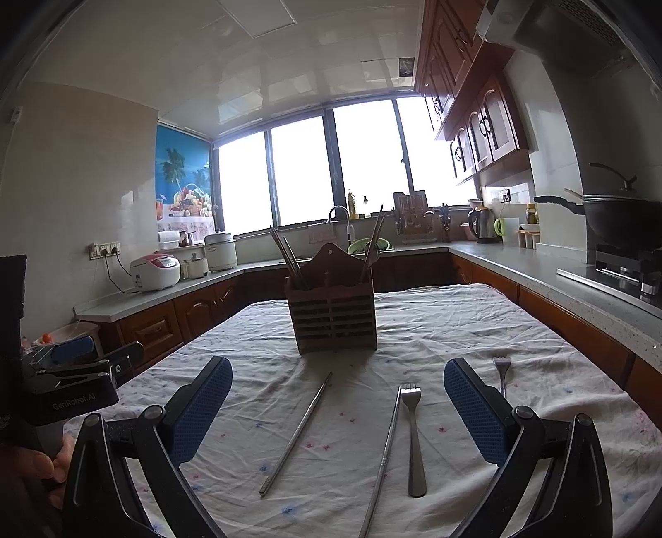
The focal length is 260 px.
How far back from the spot at (x=380, y=385) is the table at pixel (x=435, y=315) along the optical axis?
Options: 21in | 13in | 34in | 8in
=> 8in
How much farther off is the spot at (x=327, y=260) than the spot at (x=242, y=486)?
Options: 12in | 6in
=> 12in
In the actual world, the table at pixel (x=435, y=315) is how far from the spot at (x=418, y=105)?
Options: 26in | 176in | 93in | 49in
=> 93in
Looking at this photo, what's the depth of the spot at (x=312, y=279)?
Options: 19in | 27in | 9in | 13in
=> 19in
Of the spot at (x=418, y=105) and the spot at (x=540, y=282), which is a longer way from the camera?
Options: the spot at (x=540, y=282) | the spot at (x=418, y=105)
=> the spot at (x=418, y=105)
